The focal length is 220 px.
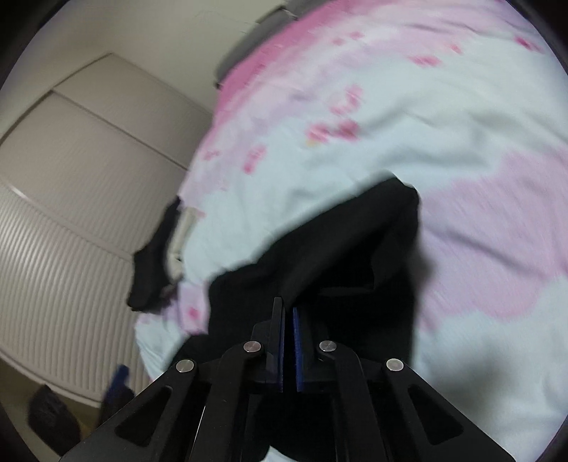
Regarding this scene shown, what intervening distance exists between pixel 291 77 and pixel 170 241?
0.564 meters

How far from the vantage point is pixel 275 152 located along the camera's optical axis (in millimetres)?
340

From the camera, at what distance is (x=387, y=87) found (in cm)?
19.9

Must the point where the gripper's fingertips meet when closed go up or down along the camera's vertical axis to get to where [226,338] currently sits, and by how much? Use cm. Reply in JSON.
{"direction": "down", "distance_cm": 6.3}

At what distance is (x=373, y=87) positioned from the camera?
215 mm

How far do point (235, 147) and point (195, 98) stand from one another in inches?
81.51

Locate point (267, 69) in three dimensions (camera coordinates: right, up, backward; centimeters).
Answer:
(-10.4, 93.6, -89.0)

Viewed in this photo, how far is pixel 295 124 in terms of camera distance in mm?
343

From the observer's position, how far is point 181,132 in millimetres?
1674

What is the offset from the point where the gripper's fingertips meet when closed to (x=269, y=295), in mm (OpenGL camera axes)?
(-19, -18, -102)

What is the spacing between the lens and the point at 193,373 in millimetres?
61

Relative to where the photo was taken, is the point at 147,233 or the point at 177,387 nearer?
the point at 177,387

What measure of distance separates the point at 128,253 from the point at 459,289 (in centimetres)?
146.1

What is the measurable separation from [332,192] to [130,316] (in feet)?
4.209

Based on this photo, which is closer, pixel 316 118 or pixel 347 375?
pixel 347 375

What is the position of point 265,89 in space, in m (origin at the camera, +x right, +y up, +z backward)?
(-0.066, 0.477, -0.550)

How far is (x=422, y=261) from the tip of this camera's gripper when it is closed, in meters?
0.118

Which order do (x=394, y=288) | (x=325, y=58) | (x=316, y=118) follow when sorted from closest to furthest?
(x=394, y=288)
(x=316, y=118)
(x=325, y=58)

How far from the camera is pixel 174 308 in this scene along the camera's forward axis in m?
0.476

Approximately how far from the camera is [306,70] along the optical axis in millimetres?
420

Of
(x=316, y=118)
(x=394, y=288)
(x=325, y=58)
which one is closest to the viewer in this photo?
(x=394, y=288)

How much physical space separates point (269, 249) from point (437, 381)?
219 millimetres

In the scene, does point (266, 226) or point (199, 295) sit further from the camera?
point (199, 295)

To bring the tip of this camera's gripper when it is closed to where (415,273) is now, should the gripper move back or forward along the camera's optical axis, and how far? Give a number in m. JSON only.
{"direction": "forward", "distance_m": 0.029}

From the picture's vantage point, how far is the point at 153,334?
1.710 feet

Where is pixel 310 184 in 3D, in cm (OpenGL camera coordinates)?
(3.1, 7.9, -27.8)

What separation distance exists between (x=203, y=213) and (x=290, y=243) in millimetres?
390
